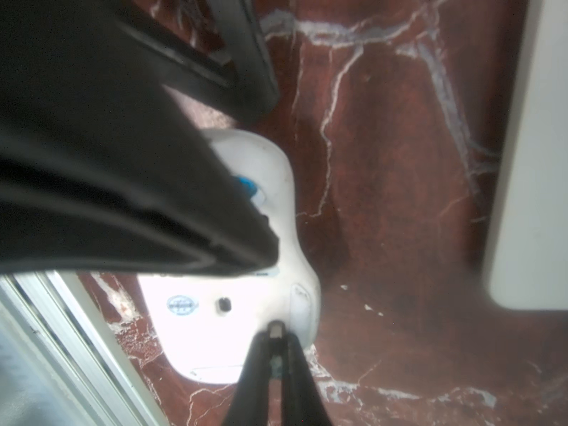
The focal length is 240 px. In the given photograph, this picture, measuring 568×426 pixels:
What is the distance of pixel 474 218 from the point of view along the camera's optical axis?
0.310ft

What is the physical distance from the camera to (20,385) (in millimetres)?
206

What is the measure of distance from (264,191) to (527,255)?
0.093 meters

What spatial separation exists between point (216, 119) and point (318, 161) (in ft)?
0.144

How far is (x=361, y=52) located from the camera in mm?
80

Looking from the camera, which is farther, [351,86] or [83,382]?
[83,382]

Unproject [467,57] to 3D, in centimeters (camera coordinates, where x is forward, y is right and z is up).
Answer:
(7.7, 5.7, 4.5)

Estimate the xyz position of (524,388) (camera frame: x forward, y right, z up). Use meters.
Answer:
(0.121, 0.114, -0.078)

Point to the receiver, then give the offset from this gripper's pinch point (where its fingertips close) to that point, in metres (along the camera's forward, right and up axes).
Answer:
[276, 329], offset (-0.008, 0.001, 0.010)

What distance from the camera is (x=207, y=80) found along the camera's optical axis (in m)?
0.072

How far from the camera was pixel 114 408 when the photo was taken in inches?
7.80

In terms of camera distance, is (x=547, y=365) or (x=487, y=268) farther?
(x=547, y=365)

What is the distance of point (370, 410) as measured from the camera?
0.477 feet

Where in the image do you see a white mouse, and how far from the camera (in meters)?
(219, 332), 0.089 meters

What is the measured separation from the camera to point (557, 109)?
0.234 feet

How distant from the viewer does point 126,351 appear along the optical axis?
168 millimetres

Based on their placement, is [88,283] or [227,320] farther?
[88,283]

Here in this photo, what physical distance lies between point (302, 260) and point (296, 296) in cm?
1.3

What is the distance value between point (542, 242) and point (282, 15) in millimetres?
112
